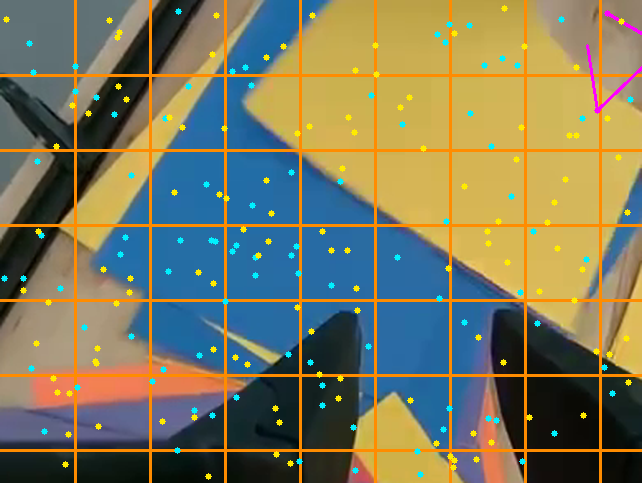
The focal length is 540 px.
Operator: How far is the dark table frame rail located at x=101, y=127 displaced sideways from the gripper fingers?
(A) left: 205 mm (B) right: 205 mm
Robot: A
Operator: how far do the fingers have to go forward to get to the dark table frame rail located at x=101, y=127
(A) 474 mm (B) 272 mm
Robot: B
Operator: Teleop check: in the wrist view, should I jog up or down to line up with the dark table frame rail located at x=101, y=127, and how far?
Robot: Up: 7 mm.
